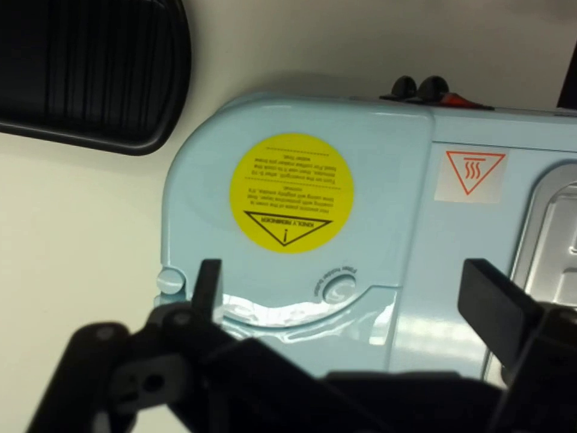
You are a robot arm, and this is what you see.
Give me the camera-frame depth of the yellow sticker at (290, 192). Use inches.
9.2 inches.
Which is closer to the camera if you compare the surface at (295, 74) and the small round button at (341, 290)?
The small round button at (341, 290).
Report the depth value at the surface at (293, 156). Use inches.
9.0 inches.
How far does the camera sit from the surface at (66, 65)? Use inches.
15.8 inches.
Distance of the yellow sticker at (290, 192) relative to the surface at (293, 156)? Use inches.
0.8 inches.
